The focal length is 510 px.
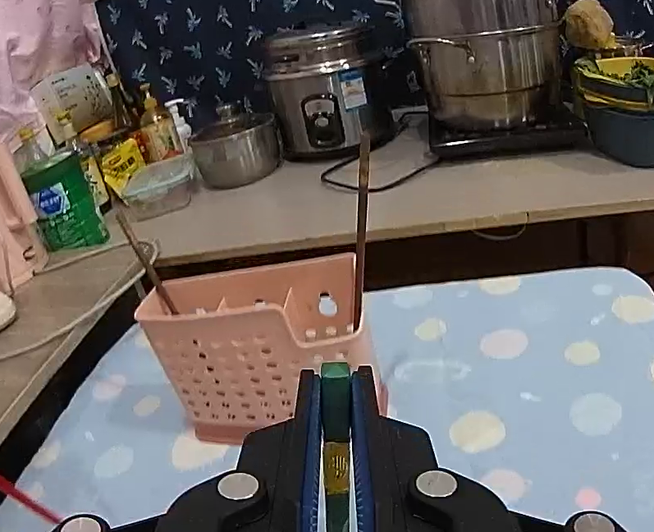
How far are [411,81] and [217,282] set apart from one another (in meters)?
0.930

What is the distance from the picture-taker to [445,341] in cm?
50.6

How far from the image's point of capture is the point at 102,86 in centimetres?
124.8

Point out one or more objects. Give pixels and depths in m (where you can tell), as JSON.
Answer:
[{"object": "green chopstick", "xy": [337, 468]}, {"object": "rice cooker", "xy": [326, 90], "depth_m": 0.916}, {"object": "counter", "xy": [482, 194], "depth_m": 0.720}]

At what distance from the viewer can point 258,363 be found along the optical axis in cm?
39.9

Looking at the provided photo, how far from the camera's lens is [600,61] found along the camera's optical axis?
75.9cm

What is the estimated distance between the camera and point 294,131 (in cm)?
98.2

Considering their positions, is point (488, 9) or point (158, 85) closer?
point (488, 9)

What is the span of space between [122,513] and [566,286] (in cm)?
51.7

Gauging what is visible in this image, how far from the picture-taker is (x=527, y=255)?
77.6cm

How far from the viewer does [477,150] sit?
2.710 ft

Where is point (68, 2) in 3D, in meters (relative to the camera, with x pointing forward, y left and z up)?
(1.023, 0.647, 0.652)

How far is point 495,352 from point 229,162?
0.679 m

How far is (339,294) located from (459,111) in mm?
542

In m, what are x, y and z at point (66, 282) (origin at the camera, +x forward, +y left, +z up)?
(0.728, 0.411, -0.026)

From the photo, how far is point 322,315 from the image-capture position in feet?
1.442

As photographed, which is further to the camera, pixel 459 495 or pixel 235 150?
pixel 235 150

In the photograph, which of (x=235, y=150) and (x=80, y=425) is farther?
(x=235, y=150)
